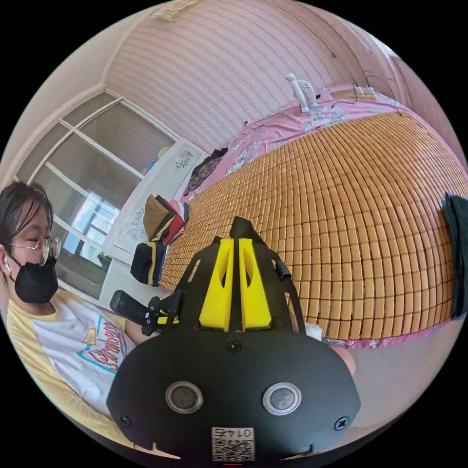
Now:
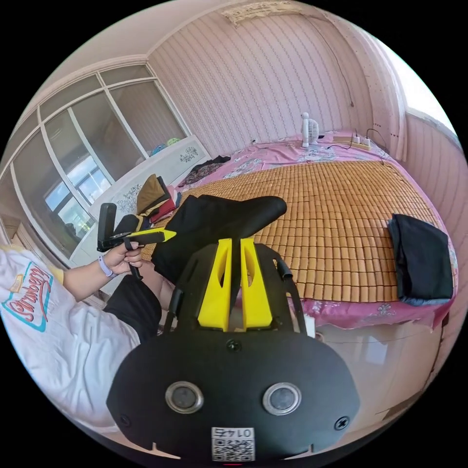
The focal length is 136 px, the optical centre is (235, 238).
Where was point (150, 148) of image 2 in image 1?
[144, 165]
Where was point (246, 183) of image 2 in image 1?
[253, 174]
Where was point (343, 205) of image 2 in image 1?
[387, 182]
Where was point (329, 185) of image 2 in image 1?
[359, 155]
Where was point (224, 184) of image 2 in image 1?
[229, 181]
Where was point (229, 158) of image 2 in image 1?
[226, 149]
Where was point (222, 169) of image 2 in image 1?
[222, 164]
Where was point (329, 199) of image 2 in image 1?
[367, 176]
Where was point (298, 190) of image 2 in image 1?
[322, 170]
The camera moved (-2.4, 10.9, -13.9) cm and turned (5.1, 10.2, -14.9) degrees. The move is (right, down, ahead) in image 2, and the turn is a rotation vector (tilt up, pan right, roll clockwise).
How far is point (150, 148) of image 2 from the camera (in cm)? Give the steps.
Match in image 1: (144, 165)
Lens distortion: too large to triangulate
Estimated depth ~ 159.1 cm
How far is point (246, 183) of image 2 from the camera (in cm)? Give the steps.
Match in image 1: (253, 174)
Lens distortion: small
Without the rotation = (253, 174) rotated by (-5.1, -10.2, 14.9) degrees = (242, 192)
Disparity in y = 192 - 183 = 9 px, too small to triangulate
Estimated depth ~ 91.9 cm
